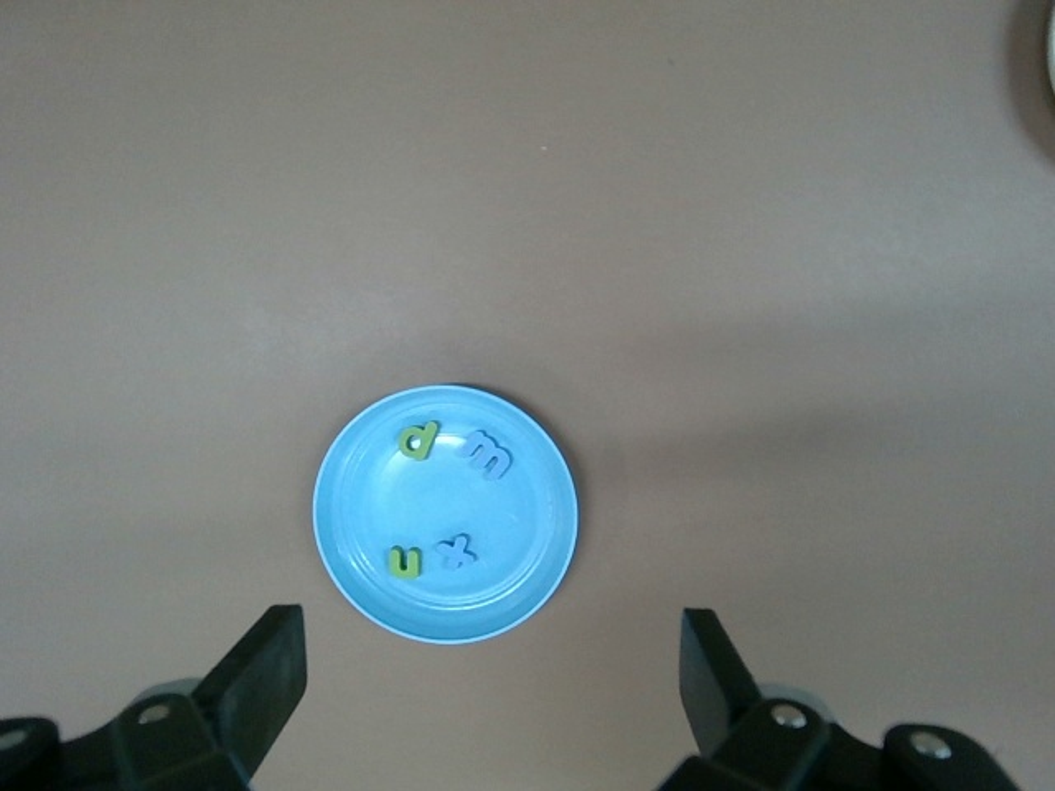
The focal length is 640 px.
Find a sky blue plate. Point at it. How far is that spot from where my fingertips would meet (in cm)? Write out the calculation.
Where the fingertips would meet: pixel (492, 644), depth ≈ 16.4 cm
Sky blue plate: pixel (449, 510), depth ≈ 49.9 cm
Ahead = object depth - fingertip depth = 49.9 - 16.4 = 33.5 cm
Right of the fingertips ≈ -5.5 cm
Down from the fingertips ≈ 2.2 cm
Distance = √(ahead² + right² + down²) = √(33.5² + (-5.5)² + 2.2²) = 34.0 cm
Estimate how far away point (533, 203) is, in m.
0.476
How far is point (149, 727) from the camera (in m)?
0.100
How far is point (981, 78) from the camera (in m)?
0.456
